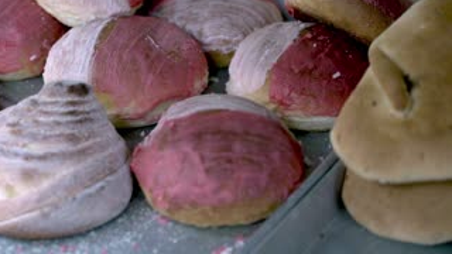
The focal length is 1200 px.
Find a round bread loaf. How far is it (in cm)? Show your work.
Location: (218, 161)
Edges: (132, 165), (301, 158)
Size in pixels = sqrt((301 - 132)**2 + (165 - 158)**2) = 169 px
Physical size ~ 12.2 cm
Distance from the camera = focal length * physical size / size in pixels = 1200 * 12.2 / 169 = 86.6 cm
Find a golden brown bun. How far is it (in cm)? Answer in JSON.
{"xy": [331, 9], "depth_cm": 95.5}
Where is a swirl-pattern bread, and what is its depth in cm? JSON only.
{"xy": [47, 165], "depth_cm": 84.6}
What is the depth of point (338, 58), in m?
0.948
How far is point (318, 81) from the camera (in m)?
0.939
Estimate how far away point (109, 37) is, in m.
0.973
